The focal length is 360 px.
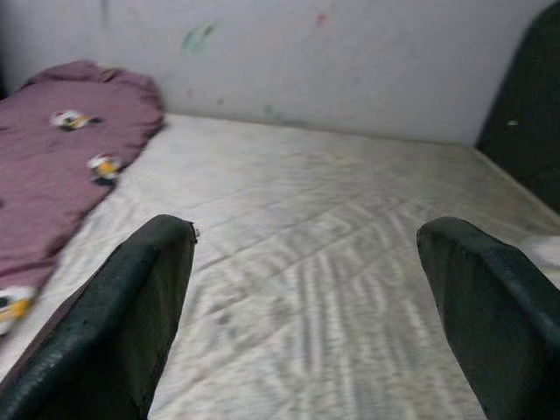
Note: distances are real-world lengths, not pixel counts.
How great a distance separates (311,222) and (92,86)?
906 millimetres

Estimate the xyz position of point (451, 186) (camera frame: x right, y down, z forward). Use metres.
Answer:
(0.527, -0.061, 1.091)

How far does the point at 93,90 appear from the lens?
1.179m

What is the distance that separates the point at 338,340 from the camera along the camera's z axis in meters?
0.568

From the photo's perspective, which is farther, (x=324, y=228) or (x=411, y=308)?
(x=324, y=228)

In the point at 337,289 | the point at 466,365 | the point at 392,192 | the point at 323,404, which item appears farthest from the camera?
the point at 392,192

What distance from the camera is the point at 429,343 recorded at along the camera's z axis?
1.920ft

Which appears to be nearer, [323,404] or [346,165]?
[323,404]

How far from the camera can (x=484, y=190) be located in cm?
110.1

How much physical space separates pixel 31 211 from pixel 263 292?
1.666ft

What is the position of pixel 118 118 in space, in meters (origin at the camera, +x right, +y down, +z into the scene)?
(-0.506, -0.277, 1.116)

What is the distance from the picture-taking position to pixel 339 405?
48.0 centimetres

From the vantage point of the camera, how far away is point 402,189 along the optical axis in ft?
3.417

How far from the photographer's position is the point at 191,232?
0.095 meters

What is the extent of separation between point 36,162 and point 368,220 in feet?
2.729

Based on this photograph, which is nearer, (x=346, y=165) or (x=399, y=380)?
(x=399, y=380)

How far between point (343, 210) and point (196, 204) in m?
0.365

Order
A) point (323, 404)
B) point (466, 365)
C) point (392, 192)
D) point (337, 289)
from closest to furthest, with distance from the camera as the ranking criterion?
point (466, 365) < point (323, 404) < point (337, 289) < point (392, 192)

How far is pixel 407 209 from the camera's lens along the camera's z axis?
0.947 meters

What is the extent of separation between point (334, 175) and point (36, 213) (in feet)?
2.465

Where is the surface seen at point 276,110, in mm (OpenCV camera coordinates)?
(-14, -368, 1362)

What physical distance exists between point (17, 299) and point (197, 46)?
100.1cm

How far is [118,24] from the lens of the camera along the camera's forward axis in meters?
1.211
